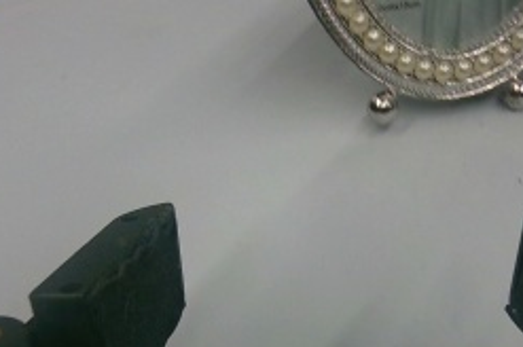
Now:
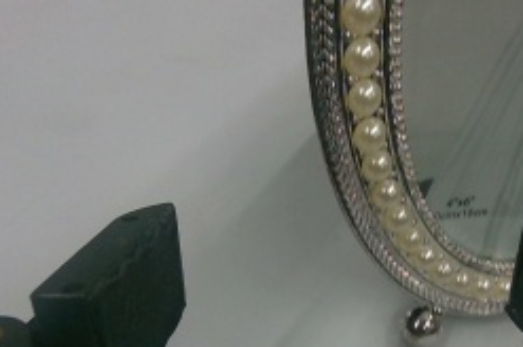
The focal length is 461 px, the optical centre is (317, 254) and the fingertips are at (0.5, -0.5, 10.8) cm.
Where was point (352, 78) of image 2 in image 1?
out of view
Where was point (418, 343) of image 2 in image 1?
[382, 120]
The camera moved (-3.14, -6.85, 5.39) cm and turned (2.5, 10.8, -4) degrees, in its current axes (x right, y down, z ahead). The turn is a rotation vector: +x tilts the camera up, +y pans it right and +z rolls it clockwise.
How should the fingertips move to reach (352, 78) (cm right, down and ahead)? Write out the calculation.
Match in image 1: out of view, so can't triangulate
Estimated depth ≈ 9.0 cm
Right of the camera = (x - centre x) · depth / focal length = (352 - 317) · 9.0 / 461 = 0.7 cm
Down from the camera = (y - centre y) · depth / focal length = (78 - 254) · 9.0 / 461 = -3.4 cm
From the fingertips = (right, down, depth) - fingertips = (0.7, -3.4, 9.0) - (0.5, -0.5, 10.8) = (0.2, -2.9, -1.8) cm
Is that point where the fingertips would close? no
